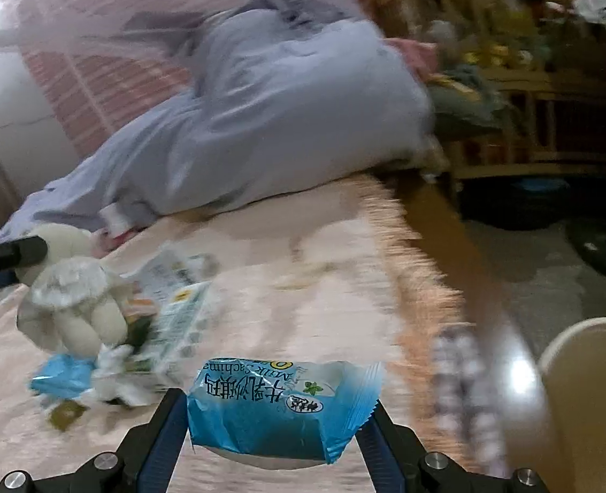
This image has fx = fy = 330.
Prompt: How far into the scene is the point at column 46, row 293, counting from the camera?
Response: 13.0 cm

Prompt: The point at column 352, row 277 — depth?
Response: 30.2 cm

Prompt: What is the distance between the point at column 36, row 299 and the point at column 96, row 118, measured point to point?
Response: 174.9 cm

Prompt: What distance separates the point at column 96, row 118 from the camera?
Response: 141.0 cm

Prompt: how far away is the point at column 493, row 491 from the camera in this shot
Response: 5.6 cm

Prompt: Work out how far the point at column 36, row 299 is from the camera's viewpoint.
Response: 12.6 cm

